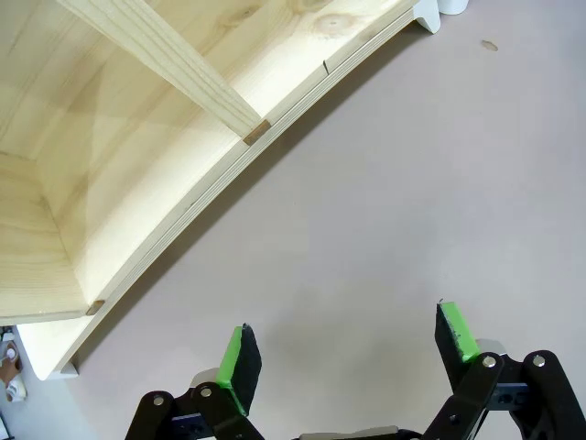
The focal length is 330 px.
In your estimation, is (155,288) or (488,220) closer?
(488,220)

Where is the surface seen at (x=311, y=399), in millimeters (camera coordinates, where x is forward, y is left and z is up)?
(238, -15, -138)

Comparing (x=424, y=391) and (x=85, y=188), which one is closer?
(x=424, y=391)

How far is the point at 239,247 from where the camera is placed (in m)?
0.268

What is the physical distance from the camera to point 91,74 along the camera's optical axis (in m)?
0.248

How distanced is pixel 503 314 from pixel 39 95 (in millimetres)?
426

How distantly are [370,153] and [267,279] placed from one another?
126 mm

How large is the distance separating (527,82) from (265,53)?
216 mm

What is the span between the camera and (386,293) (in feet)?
0.756

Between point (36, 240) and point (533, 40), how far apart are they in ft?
1.531

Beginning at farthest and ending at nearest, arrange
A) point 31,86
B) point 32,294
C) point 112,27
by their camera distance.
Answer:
point 31,86, point 32,294, point 112,27

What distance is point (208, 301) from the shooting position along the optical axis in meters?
0.272

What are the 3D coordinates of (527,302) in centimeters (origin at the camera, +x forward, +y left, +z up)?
(19.7, -17.3, -5.7)

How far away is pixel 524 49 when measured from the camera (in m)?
0.211

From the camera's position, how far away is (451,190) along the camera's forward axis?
0.734 feet

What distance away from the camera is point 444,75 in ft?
0.761

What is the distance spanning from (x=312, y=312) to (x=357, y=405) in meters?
0.083

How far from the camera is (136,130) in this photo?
22.9 cm

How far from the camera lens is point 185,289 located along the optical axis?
0.279 meters

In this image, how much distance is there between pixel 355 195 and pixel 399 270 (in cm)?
6.4

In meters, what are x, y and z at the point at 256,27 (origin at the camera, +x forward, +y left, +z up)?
(0.207, 0.026, 0.141)

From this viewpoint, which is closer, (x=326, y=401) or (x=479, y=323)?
(x=479, y=323)

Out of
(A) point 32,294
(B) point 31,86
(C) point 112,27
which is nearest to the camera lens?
(C) point 112,27
